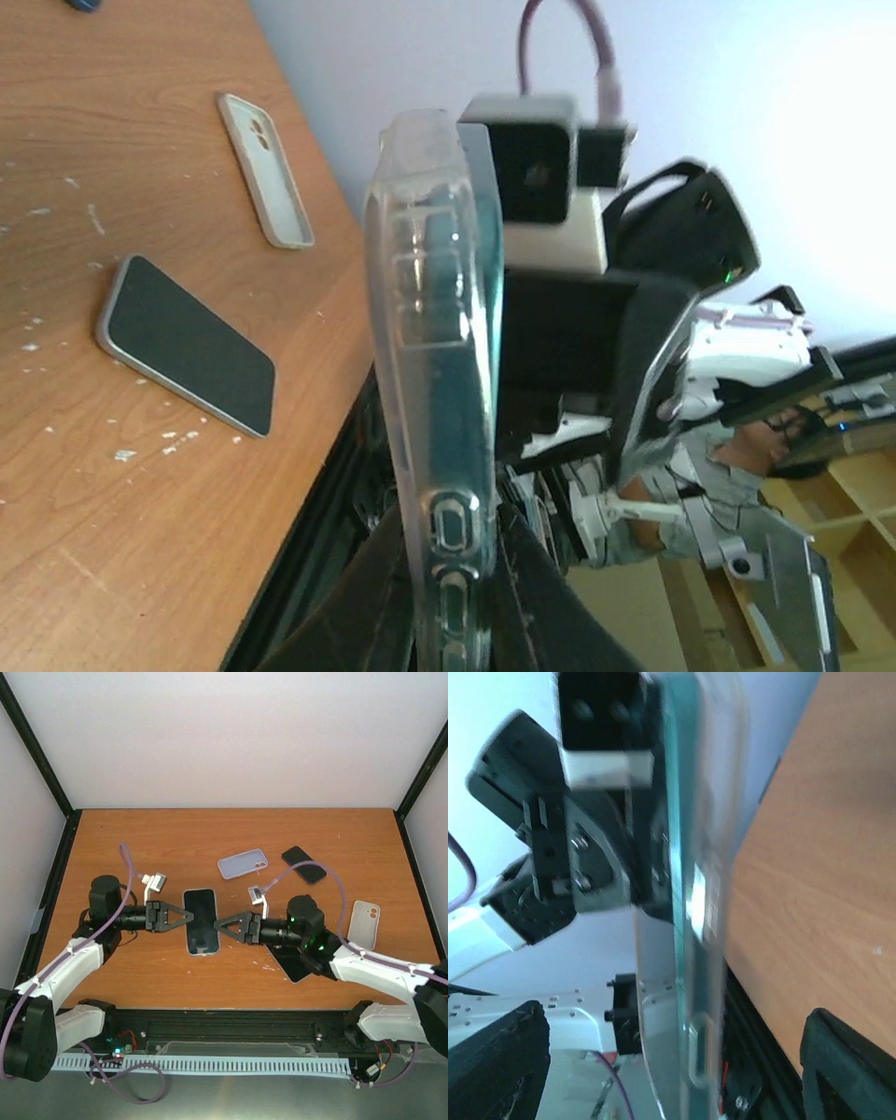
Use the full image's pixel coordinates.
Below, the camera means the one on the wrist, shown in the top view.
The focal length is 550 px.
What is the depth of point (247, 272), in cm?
46.6
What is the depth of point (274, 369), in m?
0.438
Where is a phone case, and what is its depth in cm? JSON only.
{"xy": [426, 364], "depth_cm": 5.7}
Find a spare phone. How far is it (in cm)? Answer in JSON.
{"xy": [185, 343], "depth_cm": 35.3}
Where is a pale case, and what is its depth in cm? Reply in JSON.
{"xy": [263, 168], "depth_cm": 54.1}
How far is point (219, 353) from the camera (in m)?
0.383
